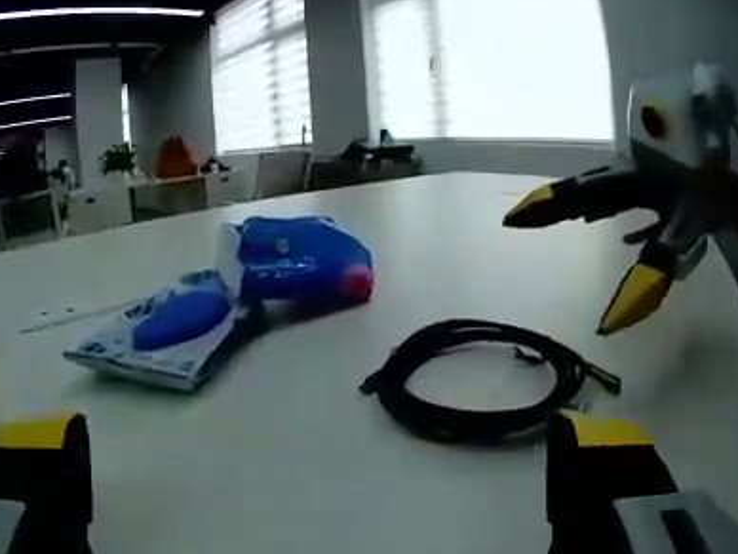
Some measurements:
> Taking depth into account, what's the distance between the point at [368, 381] and the point at [263, 292] in mm? Return JSON.
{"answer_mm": 140}
> Taking depth into account, what's the distance between the point at [503, 290] and the point at [21, 197] in mm? Return JSON.
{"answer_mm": 2692}
> Taking depth into account, what's the distance between the point at [366, 374] and the point at [444, 181] in mm? Return JSON.
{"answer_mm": 1339}
> So is the point at [503, 290] further from the camera than 300 millimetres, would you say? Return JSON.
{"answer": true}
> From the camera, how far is the point at [444, 181] in mm? Return JSON.
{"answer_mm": 1515}
> Judge whether the point at [288, 61] lies more than 2000 millimetres away from the camera. Return JSON.
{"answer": true}
